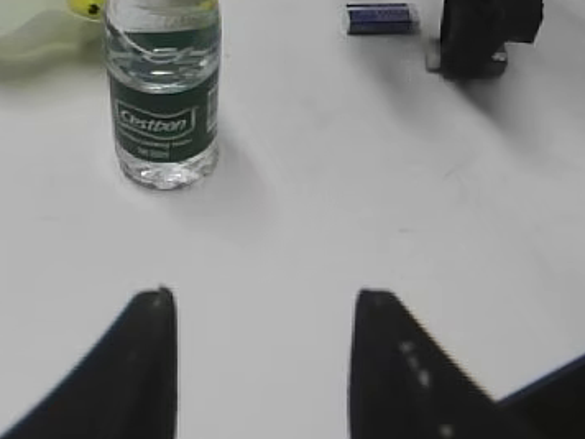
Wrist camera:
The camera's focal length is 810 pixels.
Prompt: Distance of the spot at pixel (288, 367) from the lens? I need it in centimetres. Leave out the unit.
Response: 39.2

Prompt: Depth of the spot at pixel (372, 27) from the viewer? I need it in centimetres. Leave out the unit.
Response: 53.7

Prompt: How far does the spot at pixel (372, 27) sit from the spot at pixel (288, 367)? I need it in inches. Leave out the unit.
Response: 9.9

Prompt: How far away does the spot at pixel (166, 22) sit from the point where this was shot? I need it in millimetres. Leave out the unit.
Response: 357

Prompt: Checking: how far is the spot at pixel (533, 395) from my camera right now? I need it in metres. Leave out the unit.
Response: 0.404

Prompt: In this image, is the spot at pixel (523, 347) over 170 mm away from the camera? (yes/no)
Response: Yes.

